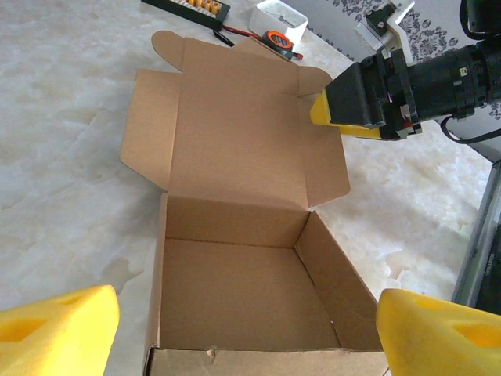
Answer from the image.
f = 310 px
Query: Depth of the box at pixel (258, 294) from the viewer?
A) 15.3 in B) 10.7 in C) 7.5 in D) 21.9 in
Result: B
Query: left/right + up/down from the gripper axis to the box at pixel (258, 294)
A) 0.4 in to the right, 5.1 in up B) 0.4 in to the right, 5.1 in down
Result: B
